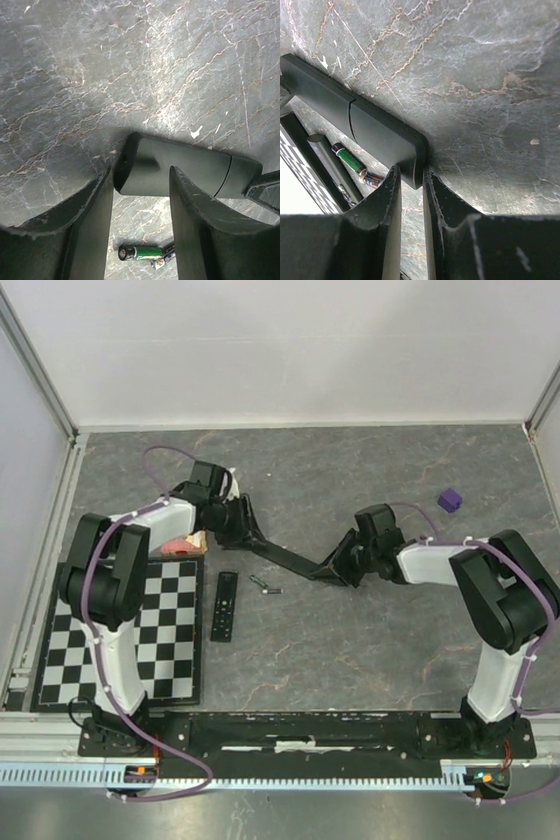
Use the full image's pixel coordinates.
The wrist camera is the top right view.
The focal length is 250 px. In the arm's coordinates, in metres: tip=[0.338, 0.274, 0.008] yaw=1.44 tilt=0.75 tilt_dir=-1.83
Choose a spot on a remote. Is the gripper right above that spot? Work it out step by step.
Remote: at (357, 114)
Going straight down, the gripper lands at: (421, 162)
Error right in the picture ≈ -0.045 m
Error up in the picture ≈ 0.019 m
Picture right, in the arm's axes = (cos(yaw), sin(yaw)) = (cos(1.44), sin(1.44)) = (0.130, 0.991)
Picture up, in the arm's axes = (-sin(yaw), cos(yaw)) = (-0.991, 0.130)
Move = error right × picture right + error up × picture up = -0.045 × (0.130, 0.991) + 0.019 × (-0.991, 0.130) = (-0.025, -0.042) m
Goal = tip + move = (0.338, 0.274) + (-0.025, -0.042) = (0.313, 0.232) m
Distance to move = √((-0.025)² + (-0.042)²) = 0.049 m
Lined up (within 0.02 m)? 0.049 ≥ 0.02, so no
